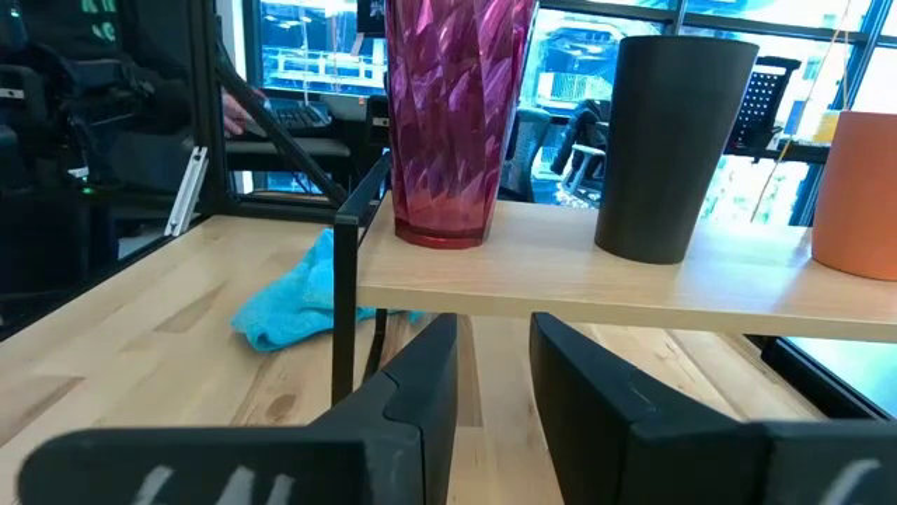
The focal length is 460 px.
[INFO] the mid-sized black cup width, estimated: 63 mm
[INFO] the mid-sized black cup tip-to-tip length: 131 mm
